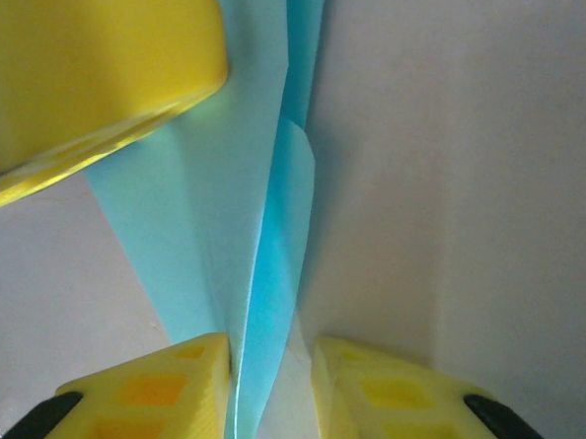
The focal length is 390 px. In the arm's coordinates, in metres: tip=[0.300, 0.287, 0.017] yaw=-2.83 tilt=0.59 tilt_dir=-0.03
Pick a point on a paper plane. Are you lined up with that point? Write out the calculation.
Paper plane: pixel (251, 223)
Spot straight below the gripper: (275, 350)
Error right in the image: about -0.006 m
Error up in the image: about 0.031 m
Image right, in the arm's axes = (cos(yaw), sin(yaw)) = (cos(-2.83), sin(-2.83)) = (-0.952, -0.307)
Image up, in the arm's axes = (-sin(yaw), cos(yaw)) = (0.307, -0.952)
Move = error right * image right + error up * image up = -0.006 * (-0.952, -0.307) + 0.031 * (0.307, -0.952) = (0.015, -0.028) m
Goal = tip + move = (0.300, 0.287) + (0.015, -0.028) = (0.315, 0.259) m
Length of the move = sqrt(0.015^2 + (-0.028)^2) = 0.032 m
Lined up (within 0.02 m)? 0.032 >= 0.02, so no
